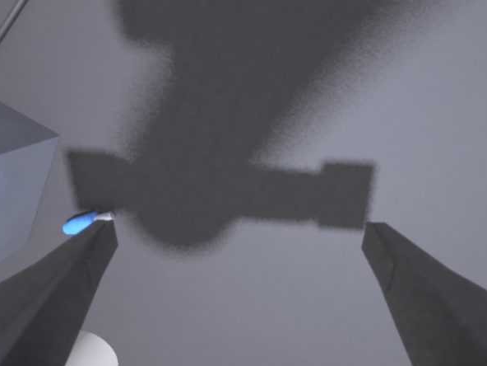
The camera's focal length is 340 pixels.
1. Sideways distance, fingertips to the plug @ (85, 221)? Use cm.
Left: 8.7 cm
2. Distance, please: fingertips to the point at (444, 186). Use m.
0.107 m
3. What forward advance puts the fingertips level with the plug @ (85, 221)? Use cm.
5.3 cm
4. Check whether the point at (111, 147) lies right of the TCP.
No
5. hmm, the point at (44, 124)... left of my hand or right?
Left
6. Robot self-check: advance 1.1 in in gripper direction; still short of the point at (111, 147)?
Yes
